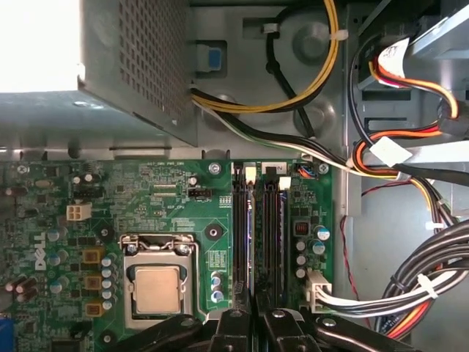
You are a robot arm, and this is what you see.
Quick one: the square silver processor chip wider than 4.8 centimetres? no
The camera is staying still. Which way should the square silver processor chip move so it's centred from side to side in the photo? right
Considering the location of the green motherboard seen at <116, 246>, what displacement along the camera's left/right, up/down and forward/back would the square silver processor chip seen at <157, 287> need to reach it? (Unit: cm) left: 2.9 centimetres / up: 2.7 centimetres / forward: 0.5 centimetres
